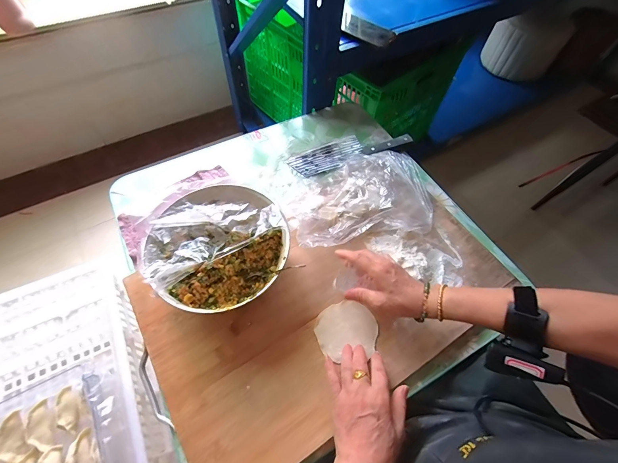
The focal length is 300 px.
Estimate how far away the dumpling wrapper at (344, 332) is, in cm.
45.5
